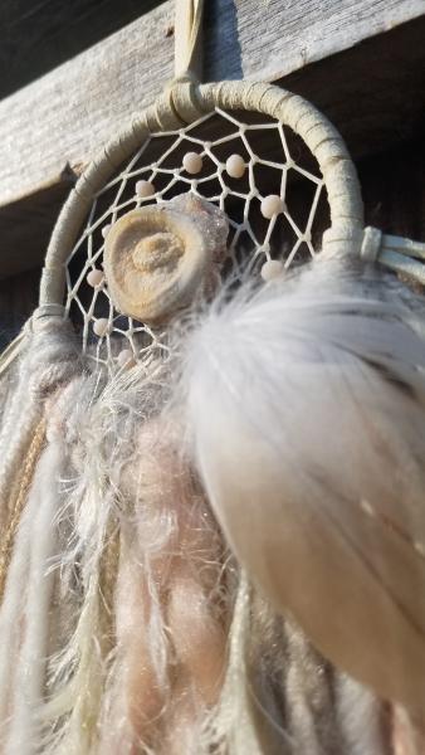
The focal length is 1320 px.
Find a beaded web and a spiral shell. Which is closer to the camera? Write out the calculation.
Beaded web: at (214, 184), depth ≈ 47.4 cm
Spiral shell: at (164, 256), depth ≈ 39.9 cm
Compare the depths: 39.9 < 47.4
Closer: spiral shell
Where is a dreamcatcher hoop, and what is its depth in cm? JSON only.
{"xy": [187, 113], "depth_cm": 42.3}
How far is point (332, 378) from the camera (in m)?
0.332
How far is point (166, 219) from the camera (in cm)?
40.4
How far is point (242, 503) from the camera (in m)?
0.326
